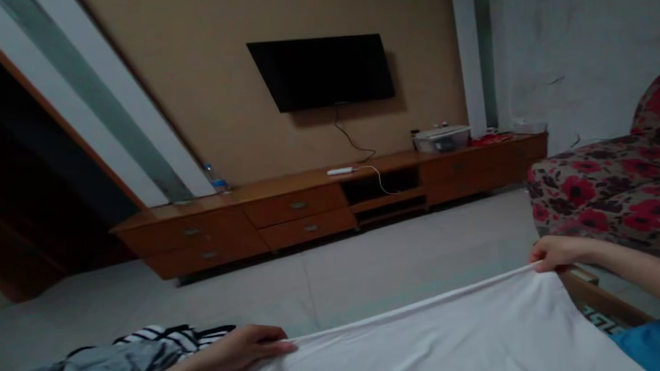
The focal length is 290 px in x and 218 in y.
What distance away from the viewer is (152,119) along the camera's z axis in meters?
1.881

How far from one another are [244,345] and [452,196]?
1735 millimetres

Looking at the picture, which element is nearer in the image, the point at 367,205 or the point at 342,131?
the point at 367,205

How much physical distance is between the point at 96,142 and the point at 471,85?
7.355 feet

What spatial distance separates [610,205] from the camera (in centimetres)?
67.1

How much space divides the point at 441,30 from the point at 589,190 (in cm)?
177.3

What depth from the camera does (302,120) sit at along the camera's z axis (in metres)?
2.025

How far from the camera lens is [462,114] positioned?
2211mm

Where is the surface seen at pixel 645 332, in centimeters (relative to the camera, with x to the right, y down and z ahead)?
(40.8, 25.3, 24.1)

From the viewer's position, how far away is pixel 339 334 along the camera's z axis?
39.5 centimetres

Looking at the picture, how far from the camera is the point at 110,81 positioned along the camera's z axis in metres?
1.809

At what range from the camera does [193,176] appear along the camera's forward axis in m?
1.983

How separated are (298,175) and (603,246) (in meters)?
1.857

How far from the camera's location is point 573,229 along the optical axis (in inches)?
31.82

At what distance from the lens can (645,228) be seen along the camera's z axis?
0.563 meters

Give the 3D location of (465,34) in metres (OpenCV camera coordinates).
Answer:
(0.879, -1.298, 1.927)

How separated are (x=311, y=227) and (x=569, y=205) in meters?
1.367

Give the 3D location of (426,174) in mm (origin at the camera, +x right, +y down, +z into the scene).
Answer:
(578, -100, 1735)

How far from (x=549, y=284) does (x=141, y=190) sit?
215.8 centimetres
